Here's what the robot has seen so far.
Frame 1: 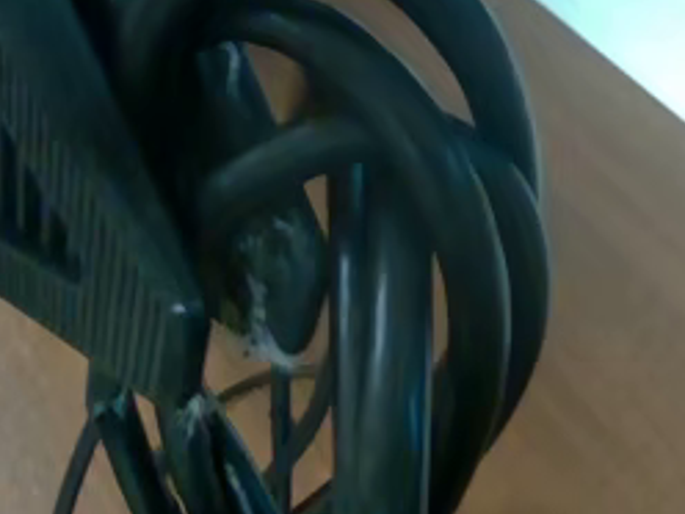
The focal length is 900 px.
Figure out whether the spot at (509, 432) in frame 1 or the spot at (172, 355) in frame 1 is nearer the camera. The spot at (172, 355) in frame 1 is nearer.
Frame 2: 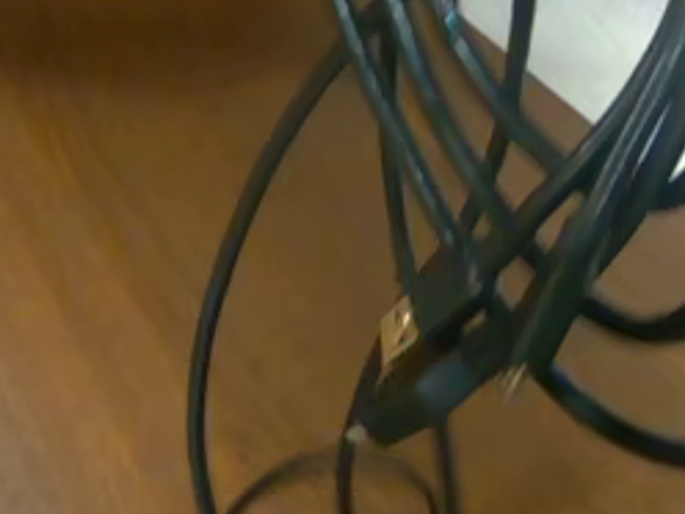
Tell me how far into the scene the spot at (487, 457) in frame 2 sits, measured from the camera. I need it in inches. About 21.6 inches.
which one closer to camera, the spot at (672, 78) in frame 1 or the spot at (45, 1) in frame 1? Should be the spot at (45, 1) in frame 1.
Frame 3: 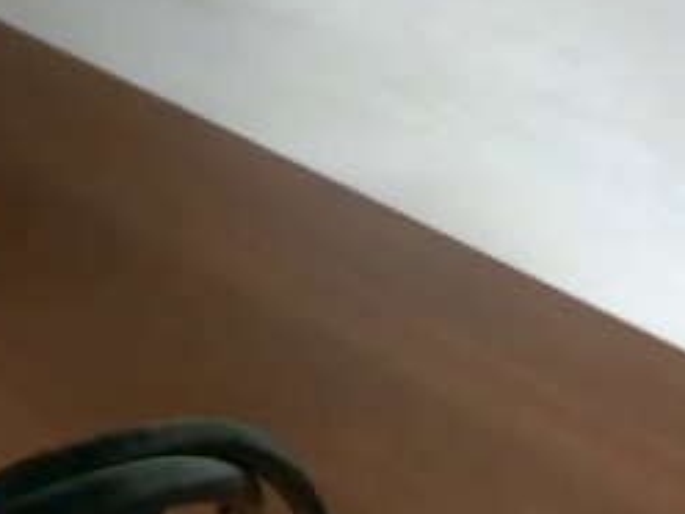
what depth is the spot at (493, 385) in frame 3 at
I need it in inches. I'd estimate 24.9 inches.
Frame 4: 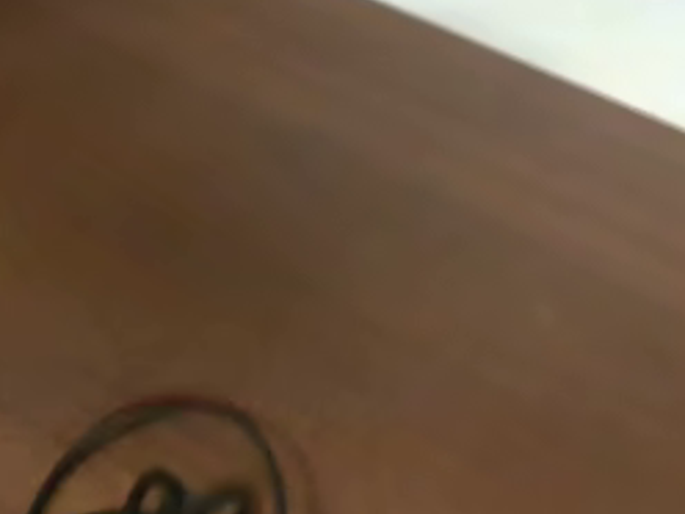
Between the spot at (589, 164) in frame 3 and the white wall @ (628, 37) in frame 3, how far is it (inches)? Just about 3.9 inches.
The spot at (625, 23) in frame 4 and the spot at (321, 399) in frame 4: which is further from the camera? The spot at (625, 23) in frame 4 sits farther back.
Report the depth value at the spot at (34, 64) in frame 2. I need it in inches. Looks like 31.6 inches.
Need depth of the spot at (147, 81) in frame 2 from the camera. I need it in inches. Roughly 31.4 inches.
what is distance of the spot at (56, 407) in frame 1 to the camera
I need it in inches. The spot at (56, 407) in frame 1 sits about 20.4 inches away.
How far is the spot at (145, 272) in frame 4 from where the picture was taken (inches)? 22.4 inches, roughly.
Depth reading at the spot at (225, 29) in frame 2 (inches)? It's about 33.9 inches away.
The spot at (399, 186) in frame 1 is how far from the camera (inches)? Estimated at 3.0 inches.
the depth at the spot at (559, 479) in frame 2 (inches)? It's about 21.2 inches away.
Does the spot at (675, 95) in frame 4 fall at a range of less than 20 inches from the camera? no
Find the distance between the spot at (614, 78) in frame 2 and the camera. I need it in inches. Somewhere near 29.6 inches.
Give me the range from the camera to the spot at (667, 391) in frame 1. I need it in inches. That's 21.6 inches.
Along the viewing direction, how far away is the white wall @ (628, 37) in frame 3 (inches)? Its depth is about 21.9 inches.
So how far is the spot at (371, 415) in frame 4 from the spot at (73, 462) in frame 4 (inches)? They're about 6.5 inches apart.
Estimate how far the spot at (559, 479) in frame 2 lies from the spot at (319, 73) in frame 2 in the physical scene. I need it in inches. About 16.1 inches.
